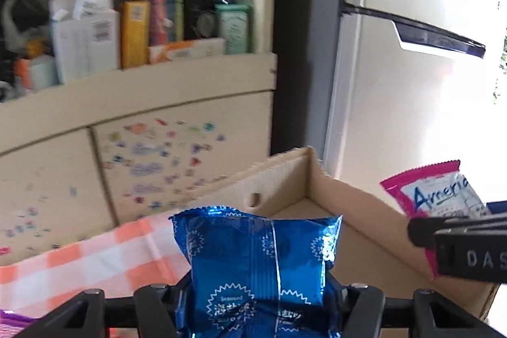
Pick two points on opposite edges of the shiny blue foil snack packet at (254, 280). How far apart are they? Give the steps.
True size ~ 5.5 cm
Opposite edges: (190, 281), (333, 280)
Size in the image = sqrt((333 - 190)**2 + (281 - 280)**2) = 143 px
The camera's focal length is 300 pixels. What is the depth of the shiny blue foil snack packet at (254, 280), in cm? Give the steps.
Depth = focal length * true size / size in the image = 300 * 5.5 / 143 = 11.5 cm
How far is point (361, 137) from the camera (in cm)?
44.8
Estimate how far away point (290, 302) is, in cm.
10.5
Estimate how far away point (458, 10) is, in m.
0.41
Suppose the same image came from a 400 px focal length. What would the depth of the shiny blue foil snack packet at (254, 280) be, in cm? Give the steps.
Depth = focal length * true size / size in the image = 400 * 5.5 / 143 = 15.4 cm
